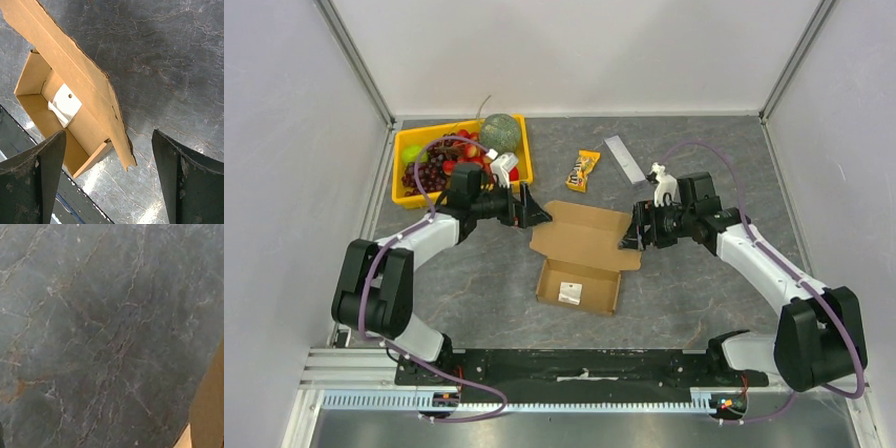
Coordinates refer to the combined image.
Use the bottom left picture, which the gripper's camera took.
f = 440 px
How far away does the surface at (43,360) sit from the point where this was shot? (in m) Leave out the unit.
0.254
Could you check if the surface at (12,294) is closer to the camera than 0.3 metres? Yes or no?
Yes.
